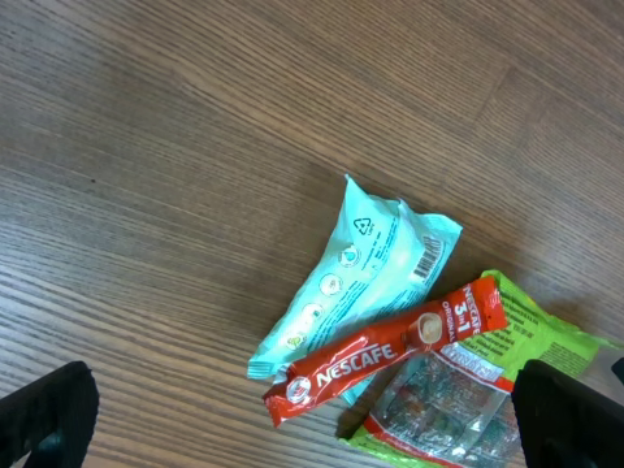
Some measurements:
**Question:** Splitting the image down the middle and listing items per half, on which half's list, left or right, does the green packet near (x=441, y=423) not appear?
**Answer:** Left.

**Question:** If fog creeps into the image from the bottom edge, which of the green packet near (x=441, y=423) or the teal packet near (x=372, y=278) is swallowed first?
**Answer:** The green packet.

